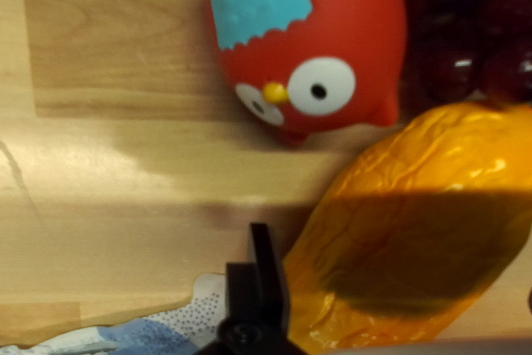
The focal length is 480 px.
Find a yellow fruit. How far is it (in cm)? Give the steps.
Pixel: (418, 230)
Opposite edges: (354, 161), (478, 296)
Size in the image = sqrt((478 - 354)**2 + (296 - 161)**2) = 183 px
Real size ~ 5.6 cm
Distance = focal length * real size / size in the image = 480 * 5.6 / 183 = 14.7 cm
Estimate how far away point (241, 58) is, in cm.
11.9
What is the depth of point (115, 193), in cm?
16.4
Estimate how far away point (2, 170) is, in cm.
15.4
